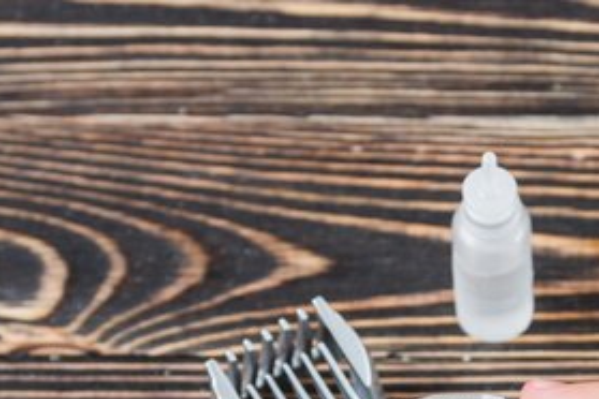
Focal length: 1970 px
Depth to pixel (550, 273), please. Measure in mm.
659 mm
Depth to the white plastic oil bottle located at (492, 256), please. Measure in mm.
619 mm
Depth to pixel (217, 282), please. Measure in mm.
658 mm
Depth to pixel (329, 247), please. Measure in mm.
661 mm
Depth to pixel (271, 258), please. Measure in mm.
659 mm
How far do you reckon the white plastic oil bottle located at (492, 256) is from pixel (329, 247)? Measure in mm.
69 mm
